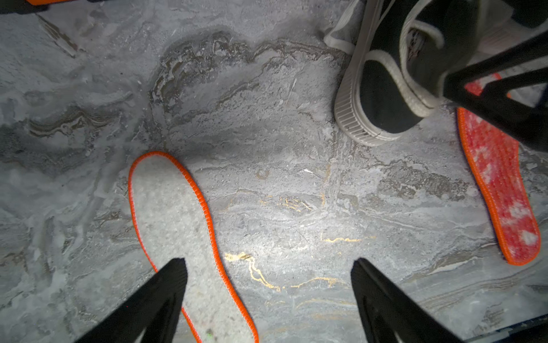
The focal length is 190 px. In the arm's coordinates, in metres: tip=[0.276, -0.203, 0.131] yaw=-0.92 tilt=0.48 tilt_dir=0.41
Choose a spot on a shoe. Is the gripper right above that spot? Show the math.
Shoe: at (385, 94)
Where the gripper would land: (256, 210)
Gap right in the image ≈ 0.111 m
Gap up in the image ≈ 0.106 m
Image right, in the arm's axes = (cos(yaw), sin(yaw)) = (cos(-0.92), sin(-0.92)) = (0.606, -0.796)
Image up, in the arm's axes = (-sin(yaw), cos(yaw)) = (0.796, 0.606)
Move = gap right × image right + gap up × image up = 0.111 × (0.606, -0.796) + 0.106 × (0.796, 0.606) = (0.152, -0.024) m
New position = tip + move = (0.276, -0.203) + (0.152, -0.024) = (0.428, -0.227) m
Length of the move = √(0.152² + (-0.024)²) = 0.154 m
Lined up (within 0.02 m)? 0.154 ≥ 0.02, so no
